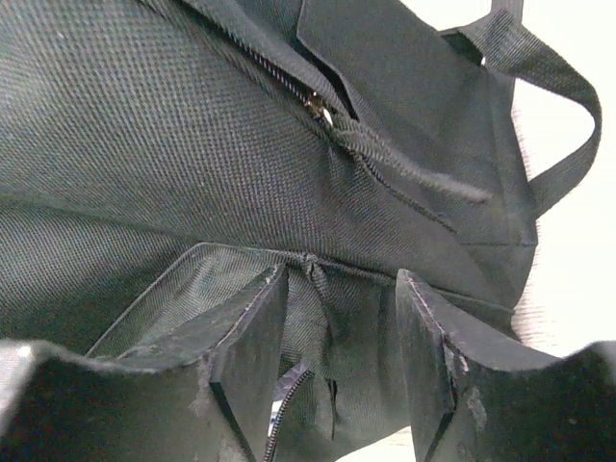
Camera-wise, the spot at pixel (99,91) or the spot at pixel (530,198), which is closer? Reply in plain English.
Answer:
The spot at pixel (99,91) sits closer.
In this picture, how far from the camera is the spot at pixel (443,428)? Reply in plain English.
Answer:
8 cm, roughly.
Say how far the spot at pixel (324,304) is from the spot at pixel (99,91). Reply in plain English.
Answer:
It comes to 11 cm.
Tell me the distance between the spot at pixel (443,428) and the spot at pixel (359,293). Reply in plain English.
Answer:
Estimated: 9 cm.
How do the spot at pixel (437,25) and the spot at pixel (324,304) compare, which is closer to the camera? Reply in plain English.
Answer:
the spot at pixel (324,304)
How much distance separates the camera from the spot at pixel (359,293)? Reply in plain English.
Answer:
I'd estimate 17 cm.
From this vantage point, how far off is the spot at pixel (192,409)? Reply in plain English.
Answer:
The spot at pixel (192,409) sits about 6 cm away.
